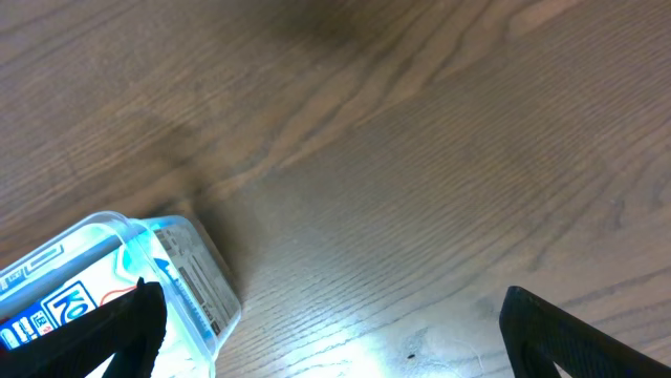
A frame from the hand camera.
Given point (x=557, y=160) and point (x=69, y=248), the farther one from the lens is point (x=557, y=160).
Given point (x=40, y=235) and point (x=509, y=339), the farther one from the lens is point (x=40, y=235).
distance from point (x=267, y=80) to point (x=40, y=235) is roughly 0.258 m
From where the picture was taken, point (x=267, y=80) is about 0.296 m away.
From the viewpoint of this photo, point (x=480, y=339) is 0.290 m away.
